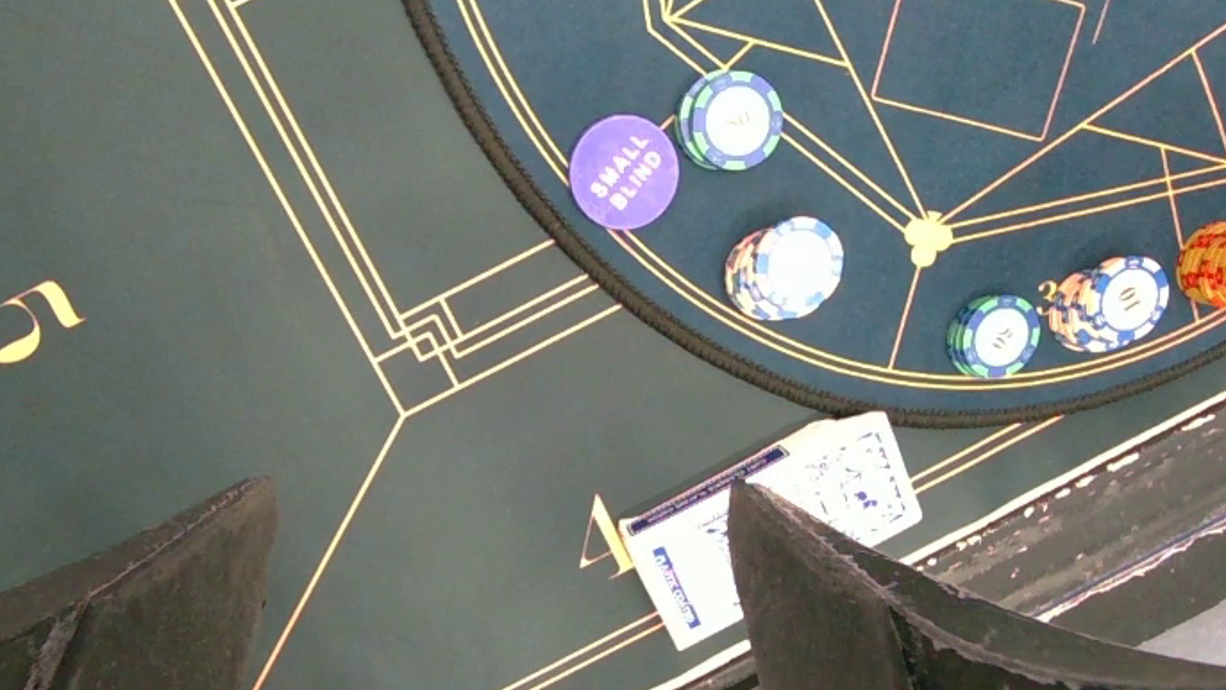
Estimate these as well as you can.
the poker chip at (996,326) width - 4.4 centimeters
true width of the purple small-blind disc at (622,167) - 4.7 centimeters
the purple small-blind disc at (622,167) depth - 32.4 centimeters
